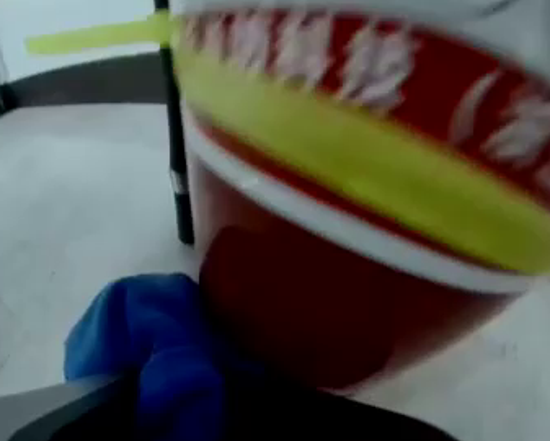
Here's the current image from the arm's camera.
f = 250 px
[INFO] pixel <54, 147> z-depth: 27.8 cm
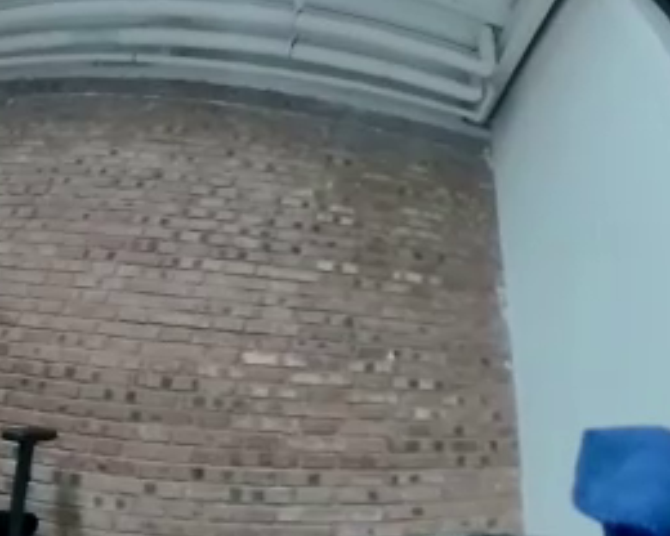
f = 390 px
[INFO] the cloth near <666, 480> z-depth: 10.0 cm
